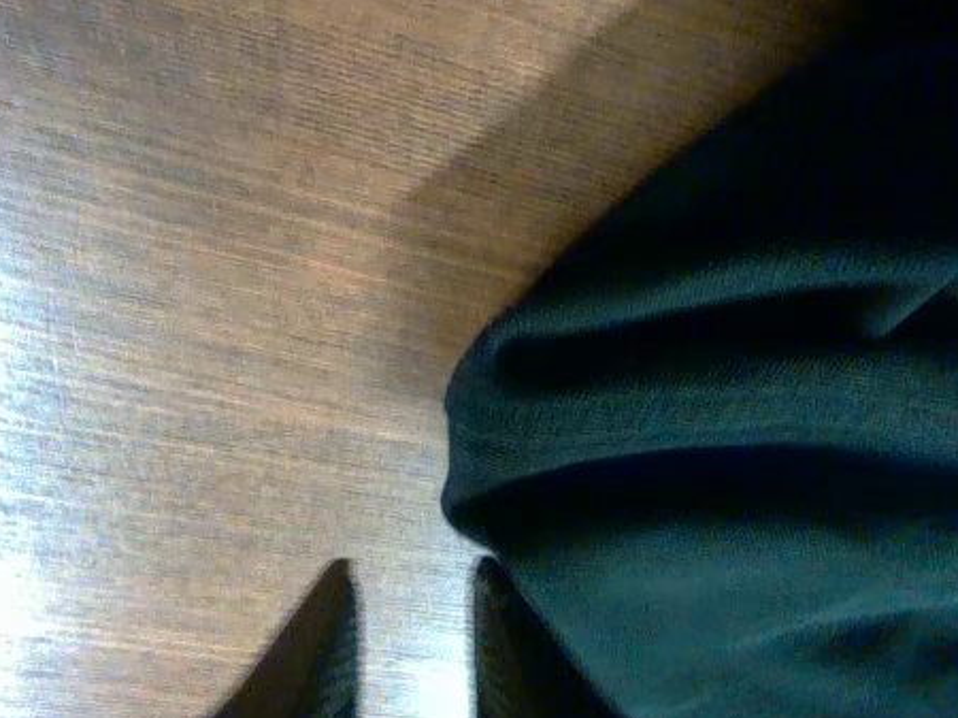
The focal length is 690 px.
(1) How much farther forward along the gripper's pointing direction is the black fabric near (775, 399) than the fingertips (cm)? Round it.
Solution: About 3 centimetres
(2) I need to center on the black fabric near (775, 399). Shift left or right?
Solution: Right
(3) Teleop question: on the wrist feed, do I drive up or down to aim at the black fabric near (775, 399)?
Solution: Up
